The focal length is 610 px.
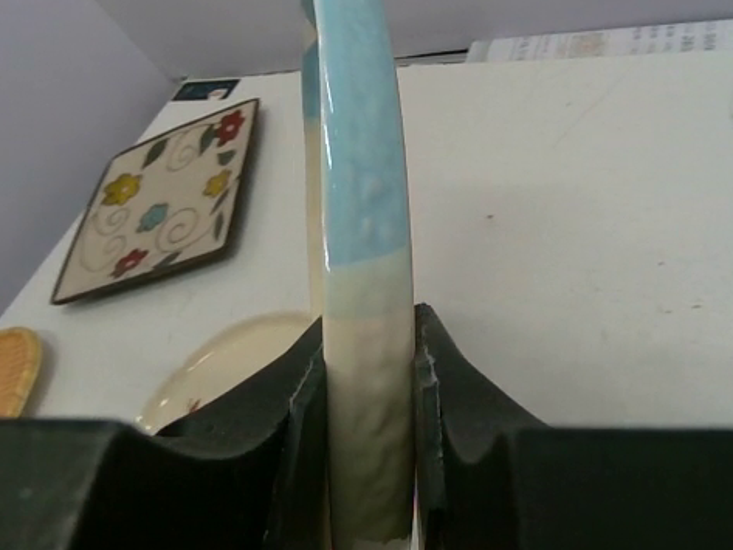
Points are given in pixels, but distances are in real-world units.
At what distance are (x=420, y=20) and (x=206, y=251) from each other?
303mm

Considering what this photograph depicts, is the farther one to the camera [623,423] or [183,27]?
[183,27]

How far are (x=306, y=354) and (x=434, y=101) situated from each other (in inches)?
18.25

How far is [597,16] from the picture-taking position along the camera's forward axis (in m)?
0.50

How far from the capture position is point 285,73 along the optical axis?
0.69 m

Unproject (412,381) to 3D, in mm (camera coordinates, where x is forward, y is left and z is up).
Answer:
(101, -8, -18)

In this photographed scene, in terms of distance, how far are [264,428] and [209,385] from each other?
410 mm

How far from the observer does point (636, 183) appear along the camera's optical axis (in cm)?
38.8

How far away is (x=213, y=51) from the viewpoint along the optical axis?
29.66 inches

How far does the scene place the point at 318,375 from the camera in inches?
3.91

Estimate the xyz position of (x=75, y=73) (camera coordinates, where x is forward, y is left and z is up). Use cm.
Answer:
(74.5, 35.2, 24.4)

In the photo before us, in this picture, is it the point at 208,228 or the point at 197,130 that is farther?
the point at 197,130

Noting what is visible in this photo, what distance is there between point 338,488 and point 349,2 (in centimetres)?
8.3

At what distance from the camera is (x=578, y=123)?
0.44 metres

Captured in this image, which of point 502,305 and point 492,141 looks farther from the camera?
point 492,141

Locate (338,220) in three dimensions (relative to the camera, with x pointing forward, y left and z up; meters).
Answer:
(0.096, 0.004, 0.009)

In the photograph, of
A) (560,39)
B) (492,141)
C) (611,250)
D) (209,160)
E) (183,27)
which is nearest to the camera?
(611,250)

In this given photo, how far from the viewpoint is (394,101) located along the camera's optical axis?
3.99 inches

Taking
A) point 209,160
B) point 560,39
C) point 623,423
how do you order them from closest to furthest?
point 623,423 → point 560,39 → point 209,160

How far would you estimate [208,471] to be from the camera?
0.150 feet

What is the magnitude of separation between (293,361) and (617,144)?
1.235 feet

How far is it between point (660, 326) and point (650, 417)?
0.05 metres

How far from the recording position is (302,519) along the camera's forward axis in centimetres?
7.7
